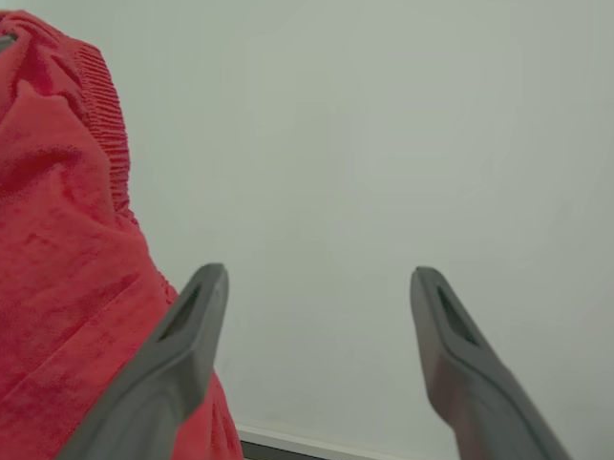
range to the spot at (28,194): 6.2 inches
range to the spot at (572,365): 23.8 inches
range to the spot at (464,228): 24.4 inches
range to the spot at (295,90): 26.4 inches
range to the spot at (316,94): 26.0 inches
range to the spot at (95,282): 6.1 inches
